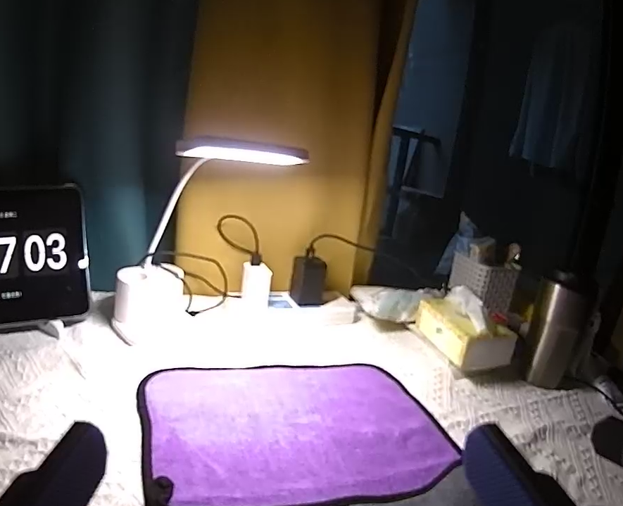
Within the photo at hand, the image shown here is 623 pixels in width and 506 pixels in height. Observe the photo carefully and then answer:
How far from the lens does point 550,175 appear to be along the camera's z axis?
183.9 cm

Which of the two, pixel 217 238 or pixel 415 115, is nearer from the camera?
pixel 217 238

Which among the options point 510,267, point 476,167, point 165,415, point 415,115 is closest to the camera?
point 165,415

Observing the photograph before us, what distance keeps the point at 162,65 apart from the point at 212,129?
121mm

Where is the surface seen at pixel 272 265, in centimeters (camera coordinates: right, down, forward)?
(-6.1, 1.9, 67.1)

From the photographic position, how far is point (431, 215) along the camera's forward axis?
2.616 meters

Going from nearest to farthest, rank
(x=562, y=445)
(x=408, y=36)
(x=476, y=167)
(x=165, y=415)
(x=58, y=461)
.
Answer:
(x=58, y=461) → (x=165, y=415) → (x=562, y=445) → (x=408, y=36) → (x=476, y=167)

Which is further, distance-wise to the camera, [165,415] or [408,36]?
[408,36]

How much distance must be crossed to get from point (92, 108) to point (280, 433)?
1.566 feet

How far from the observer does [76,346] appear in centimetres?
45.8

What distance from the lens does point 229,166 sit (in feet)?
1.963

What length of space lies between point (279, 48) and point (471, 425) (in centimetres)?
53.5

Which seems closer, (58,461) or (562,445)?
(58,461)

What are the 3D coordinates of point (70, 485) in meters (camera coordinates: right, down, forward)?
(-0.056, 0.053, 0.079)

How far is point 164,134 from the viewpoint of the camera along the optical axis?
57.0 cm

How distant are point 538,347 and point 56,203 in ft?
2.295

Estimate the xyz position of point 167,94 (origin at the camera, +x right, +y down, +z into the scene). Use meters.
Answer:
(-0.196, -0.226, 0.553)

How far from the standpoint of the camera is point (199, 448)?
0.344 m

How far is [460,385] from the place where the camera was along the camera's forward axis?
1.753 ft

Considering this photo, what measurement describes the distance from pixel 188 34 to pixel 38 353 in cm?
45.9

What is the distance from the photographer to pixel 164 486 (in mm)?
283

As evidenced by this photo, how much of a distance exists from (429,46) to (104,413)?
2.792m

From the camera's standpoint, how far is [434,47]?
2482 millimetres
